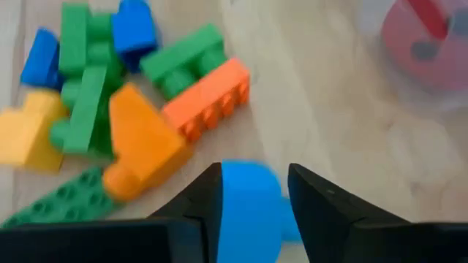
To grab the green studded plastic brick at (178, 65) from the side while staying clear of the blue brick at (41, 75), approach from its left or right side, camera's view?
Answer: right
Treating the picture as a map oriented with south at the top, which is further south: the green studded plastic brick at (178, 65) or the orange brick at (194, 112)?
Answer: the green studded plastic brick
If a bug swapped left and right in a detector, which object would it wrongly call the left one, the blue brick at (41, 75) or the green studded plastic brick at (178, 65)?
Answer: the green studded plastic brick
